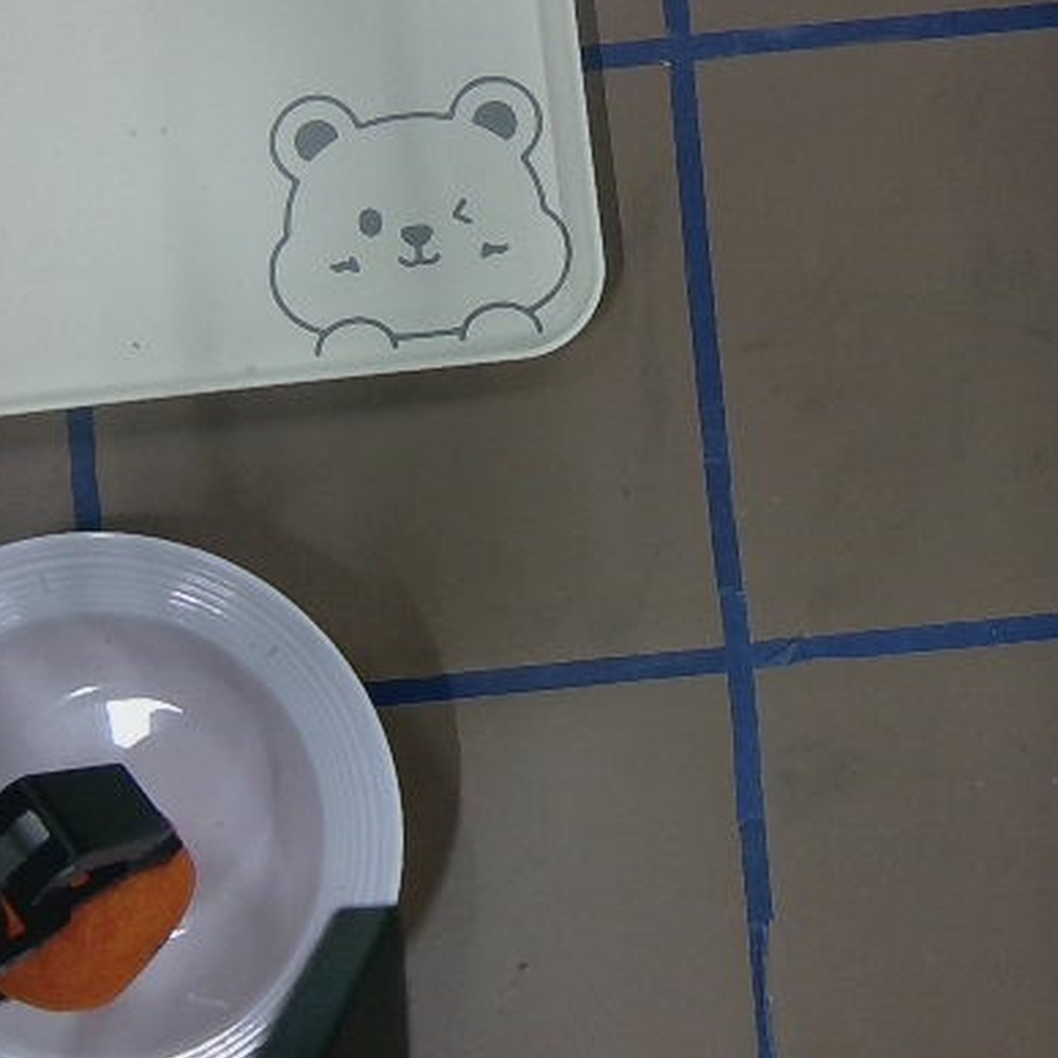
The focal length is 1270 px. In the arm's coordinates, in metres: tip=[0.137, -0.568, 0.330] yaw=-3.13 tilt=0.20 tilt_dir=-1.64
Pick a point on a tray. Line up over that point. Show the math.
Tray: at (200, 102)
Going straight down, the gripper lands at: (710, 694)
Offset right in the image ≈ -0.191 m
Offset up in the image ≈ 0.231 m
Image right, in the arm's axes = (cos(yaw), sin(yaw)) = (cos(-3.13), sin(-3.13)) = (-1.000, -0.012)
Image up, in the arm's axes = (-sin(yaw), cos(yaw)) = (0.012, -1.000)
Move = offset right × image right + offset up × image up = -0.191 × (-1.000, -0.012) + 0.231 × (0.012, -1.000) = (0.194, -0.229) m
New position = tip + move = (0.137, -0.568) + (0.194, -0.229) = (0.331, -0.797) m
Distance to move = √(0.194² + (-0.229)²) = 0.300 m
Lined up already (within 0.02 m)? 0.300 ≥ 0.02, so no
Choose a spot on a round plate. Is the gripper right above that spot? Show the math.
Round plate: at (85, 647)
Going straight down, the gripper lands at: (710, 694)
Offset right in the image ≈ -0.231 m
Offset up in the image ≈ 0.024 m
Image right, in the arm's axes = (cos(yaw), sin(yaw)) = (cos(-3.13), sin(-3.13)) = (-1.000, -0.012)
Image up, in the arm's axes = (-sin(yaw), cos(yaw)) = (0.012, -1.000)
Move = offset right × image right + offset up × image up = -0.231 × (-1.000, -0.012) + 0.024 × (0.012, -1.000) = (0.231, -0.021) m
New position = tip + move = (0.137, -0.568) + (0.231, -0.021) = (0.368, -0.589) m
Distance to move = √(0.231² + (-0.021)²) = 0.232 m
Lined up (within 0.02 m)? 0.232 ≥ 0.02, so no
